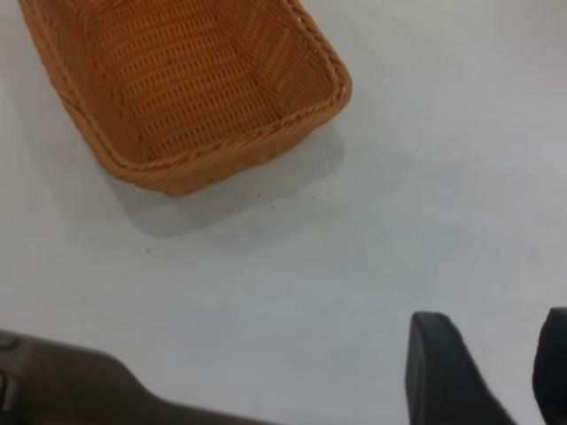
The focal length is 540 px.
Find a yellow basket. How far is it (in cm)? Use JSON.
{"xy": [187, 88], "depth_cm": 50.0}
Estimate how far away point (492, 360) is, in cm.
41.4
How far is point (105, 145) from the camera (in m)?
0.379
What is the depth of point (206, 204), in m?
0.460
